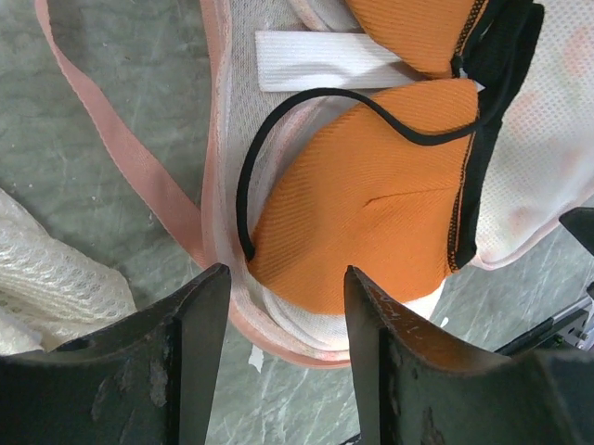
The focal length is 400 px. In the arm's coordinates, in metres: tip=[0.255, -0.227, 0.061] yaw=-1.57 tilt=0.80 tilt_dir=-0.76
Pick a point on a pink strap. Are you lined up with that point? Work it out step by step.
Pink strap: at (146, 175)
Spot straight below the gripper: (267, 259)
Gap right in the image ≈ -0.034 m
Gap up in the image ≈ 0.031 m
Image right, in the arm's axes = (cos(yaw), sin(yaw)) = (cos(-1.57), sin(-1.57)) = (0.001, -1.000)
Image up, in the arm's axes = (-sin(yaw), cos(yaw)) = (1.000, 0.001)
Move = gap right × image right + gap up × image up = -0.034 × (0.001, -1.000) + 0.031 × (1.000, 0.001) = (0.031, 0.034) m
Goal = tip + move = (0.255, -0.227) + (0.031, 0.034) = (0.286, -0.193) m
Length of the move = √(0.031² + 0.034²) = 0.046 m
Lined up (within 0.02 m)? 0.046 ≥ 0.02, so no
